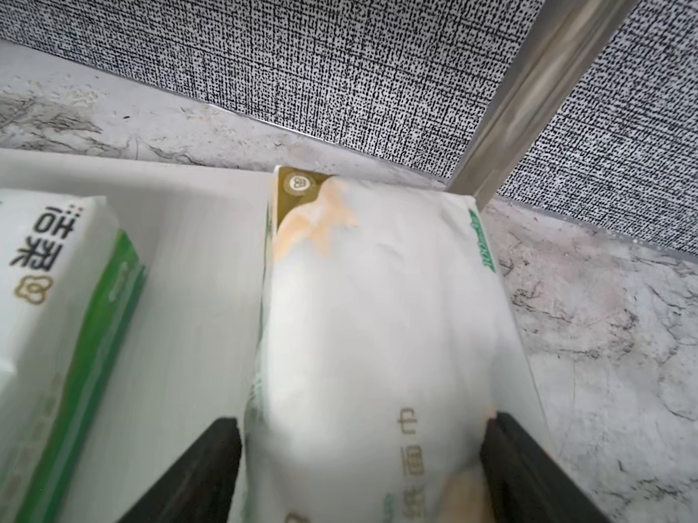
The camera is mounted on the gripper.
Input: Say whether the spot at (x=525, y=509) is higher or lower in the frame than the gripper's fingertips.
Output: lower
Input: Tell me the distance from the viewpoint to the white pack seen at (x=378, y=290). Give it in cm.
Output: 10.6
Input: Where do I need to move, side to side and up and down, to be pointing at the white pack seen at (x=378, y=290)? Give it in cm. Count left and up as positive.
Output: (-0.4, +2.8)
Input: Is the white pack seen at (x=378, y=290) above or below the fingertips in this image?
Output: above
